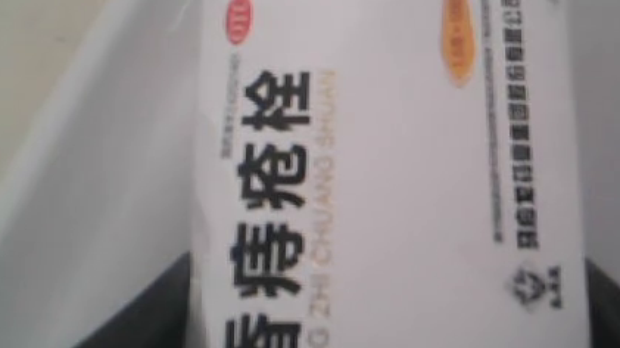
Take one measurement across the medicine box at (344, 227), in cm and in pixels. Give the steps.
Physical span ≈ 5.3 cm
Opposite edges: (192, 227), (582, 227)
Apparent span = 582 − 192 = 390 px
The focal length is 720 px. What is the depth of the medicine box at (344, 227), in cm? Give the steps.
Distance = focal length × physical span / apparent span = 720 × 5.3 / 390 = 9.8 cm
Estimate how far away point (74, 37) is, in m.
0.157
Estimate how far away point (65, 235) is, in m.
0.140
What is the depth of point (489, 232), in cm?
9.7
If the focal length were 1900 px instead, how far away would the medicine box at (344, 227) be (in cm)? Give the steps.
Distance = focal length × physical span / apparent span = 1900 × 5.3 / 390 = 25.8 cm
